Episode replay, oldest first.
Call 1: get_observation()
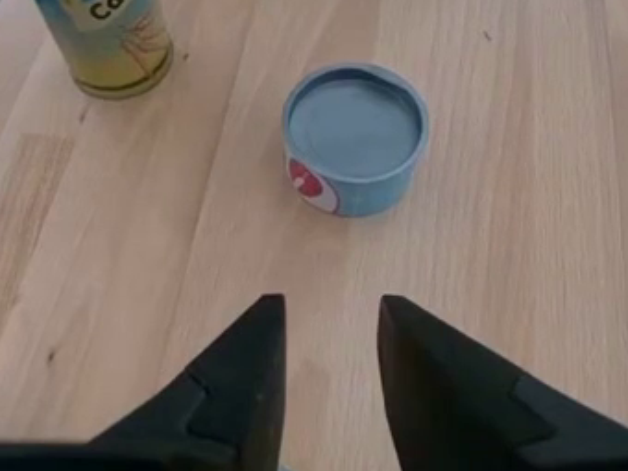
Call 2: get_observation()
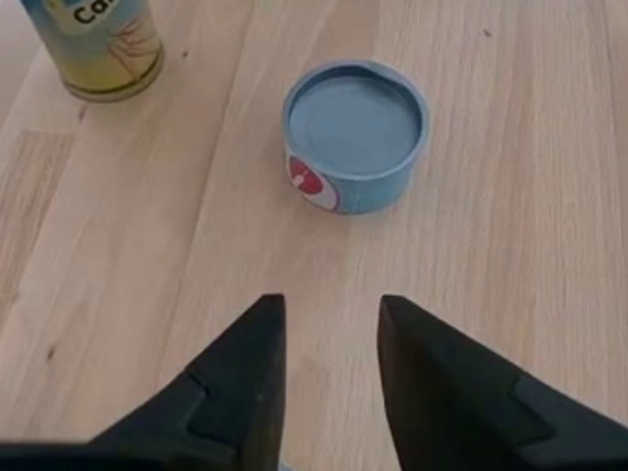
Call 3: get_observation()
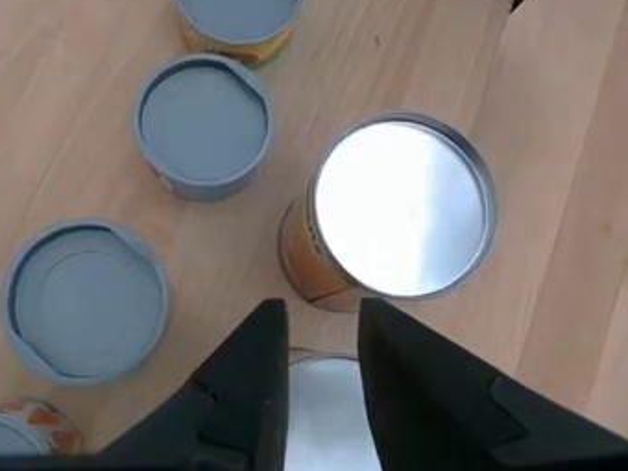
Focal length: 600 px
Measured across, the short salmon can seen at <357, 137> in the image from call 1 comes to 6.2 cm.
